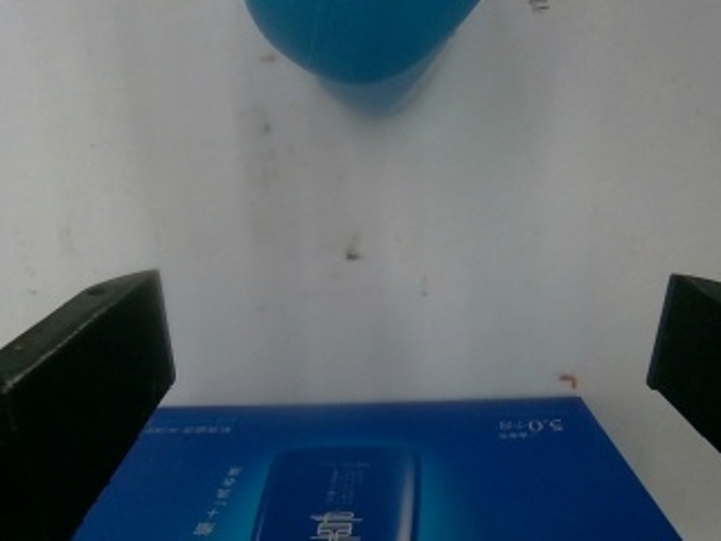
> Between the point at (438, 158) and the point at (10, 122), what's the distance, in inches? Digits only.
8.5
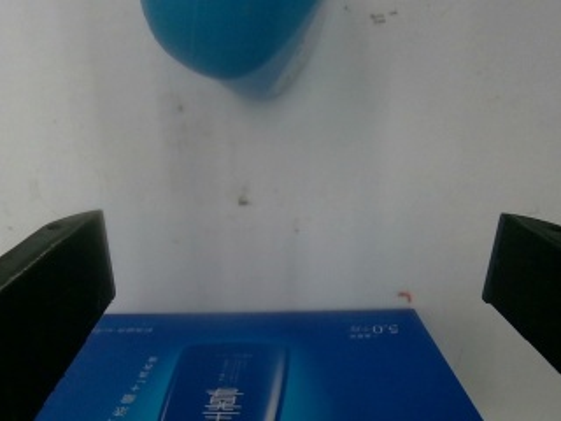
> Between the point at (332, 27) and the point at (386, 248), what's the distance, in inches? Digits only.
5.9
